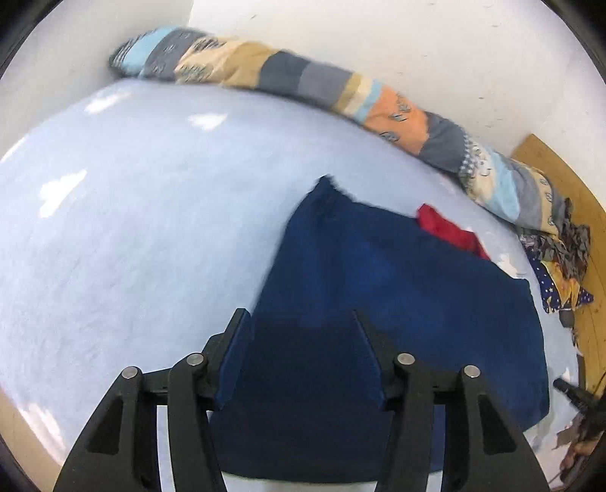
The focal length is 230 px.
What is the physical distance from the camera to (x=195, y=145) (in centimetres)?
30.7

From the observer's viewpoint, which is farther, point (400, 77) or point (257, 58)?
point (400, 77)

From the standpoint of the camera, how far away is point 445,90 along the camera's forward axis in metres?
0.76

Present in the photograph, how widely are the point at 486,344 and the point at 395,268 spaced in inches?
6.66

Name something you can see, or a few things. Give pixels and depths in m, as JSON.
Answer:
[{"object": "navy garment", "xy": [378, 287], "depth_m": 0.219}]

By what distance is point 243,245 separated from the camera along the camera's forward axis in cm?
22.4

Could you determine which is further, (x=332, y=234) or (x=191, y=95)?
(x=191, y=95)

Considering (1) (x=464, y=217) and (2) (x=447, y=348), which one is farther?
(1) (x=464, y=217)

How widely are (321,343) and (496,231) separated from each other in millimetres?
636

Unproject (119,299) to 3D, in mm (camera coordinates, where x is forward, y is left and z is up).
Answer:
(150, 154, -40)

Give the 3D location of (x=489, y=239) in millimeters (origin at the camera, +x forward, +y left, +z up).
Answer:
(433, -456, 32)

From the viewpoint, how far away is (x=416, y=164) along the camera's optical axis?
0.53 metres

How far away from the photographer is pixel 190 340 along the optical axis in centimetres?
15.6

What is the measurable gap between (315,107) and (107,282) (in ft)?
2.06

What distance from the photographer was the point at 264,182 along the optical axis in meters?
0.29

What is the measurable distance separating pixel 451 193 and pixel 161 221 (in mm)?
630

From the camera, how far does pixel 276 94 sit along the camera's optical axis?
1.785 feet

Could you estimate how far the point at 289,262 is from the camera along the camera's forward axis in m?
0.20
